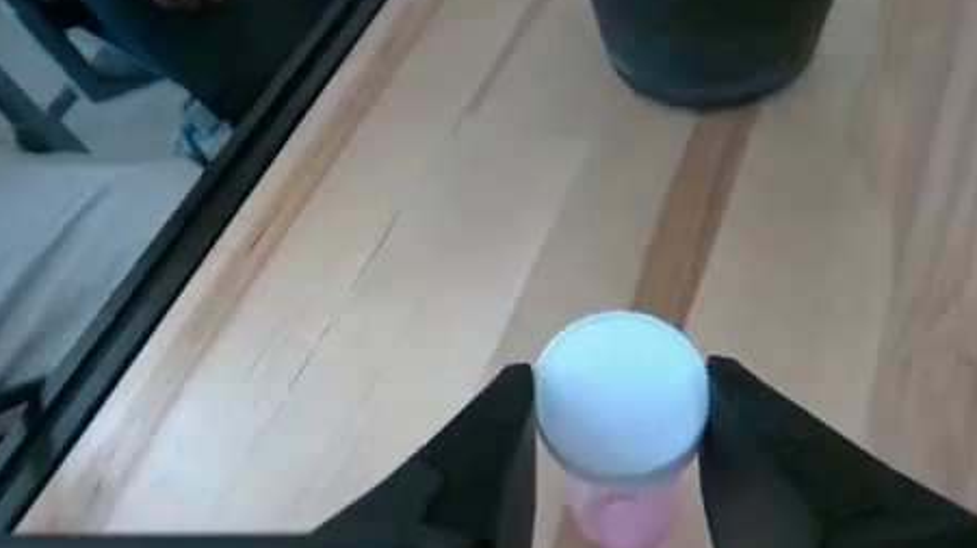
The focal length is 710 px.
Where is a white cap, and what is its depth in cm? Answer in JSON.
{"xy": [620, 367], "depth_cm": 10.0}
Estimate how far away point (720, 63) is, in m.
0.187
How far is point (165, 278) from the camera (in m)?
0.204
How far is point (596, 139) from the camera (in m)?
0.203
